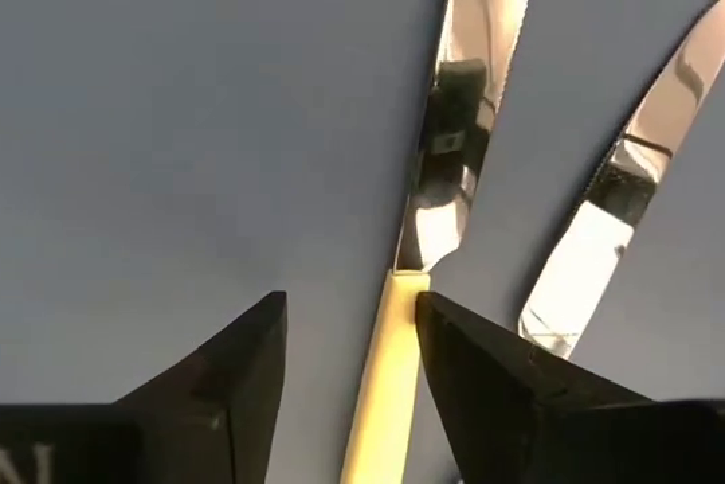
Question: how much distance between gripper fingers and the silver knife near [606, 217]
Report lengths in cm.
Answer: 5.8 centimetres

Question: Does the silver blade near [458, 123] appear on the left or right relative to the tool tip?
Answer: right

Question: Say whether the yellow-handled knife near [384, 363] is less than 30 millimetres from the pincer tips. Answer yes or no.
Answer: yes

